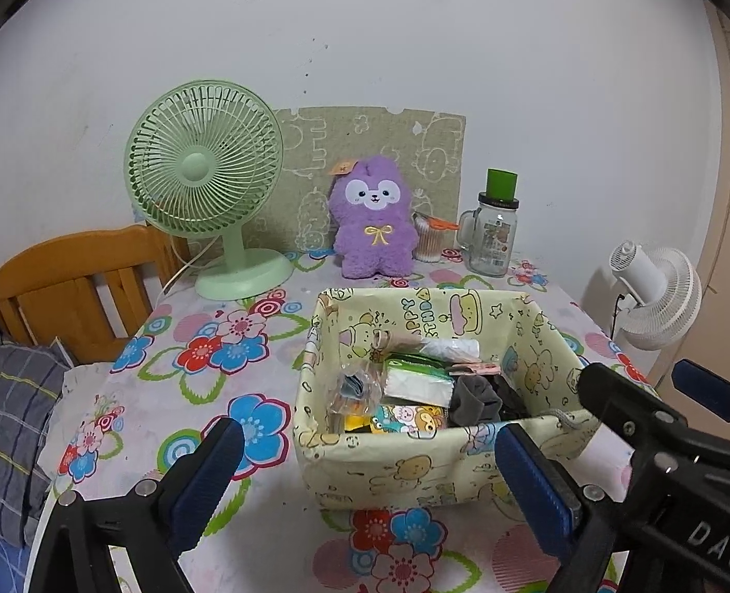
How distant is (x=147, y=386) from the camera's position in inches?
11.48

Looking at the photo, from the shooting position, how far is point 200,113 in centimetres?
30.1

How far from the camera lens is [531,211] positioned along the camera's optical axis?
0.635 m

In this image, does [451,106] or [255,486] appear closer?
[255,486]

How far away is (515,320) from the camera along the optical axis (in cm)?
28.2

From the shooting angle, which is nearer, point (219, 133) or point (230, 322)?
point (219, 133)

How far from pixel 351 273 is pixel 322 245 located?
0.154 m

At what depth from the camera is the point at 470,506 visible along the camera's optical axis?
19.1 cm

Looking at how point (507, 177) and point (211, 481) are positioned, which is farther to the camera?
point (507, 177)

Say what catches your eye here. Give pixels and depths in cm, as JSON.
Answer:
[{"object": "cotton swab cup", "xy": [429, 236], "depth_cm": 55.9}, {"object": "pale yellow cartoon-print fabric basket", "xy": [431, 467], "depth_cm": 14.8}, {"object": "purple plush toy", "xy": [372, 218], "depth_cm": 49.6}, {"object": "green desk fan", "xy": [208, 187], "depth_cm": 34.5}, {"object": "green lid", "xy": [501, 184], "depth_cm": 47.0}, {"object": "tissue pack", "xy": [416, 387], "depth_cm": 22.3}]

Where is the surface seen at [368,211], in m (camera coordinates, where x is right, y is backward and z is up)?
(0.005, -0.498, 0.135)

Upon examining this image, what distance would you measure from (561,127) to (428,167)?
0.337m

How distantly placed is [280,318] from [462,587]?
1.205ft

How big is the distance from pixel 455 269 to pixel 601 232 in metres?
0.496

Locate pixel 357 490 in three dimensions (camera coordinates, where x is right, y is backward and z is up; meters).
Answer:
(-0.004, -0.155, -0.107)

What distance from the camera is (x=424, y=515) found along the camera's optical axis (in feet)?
0.613

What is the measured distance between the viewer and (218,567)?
0.142 m

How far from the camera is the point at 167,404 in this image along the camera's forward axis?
272 mm
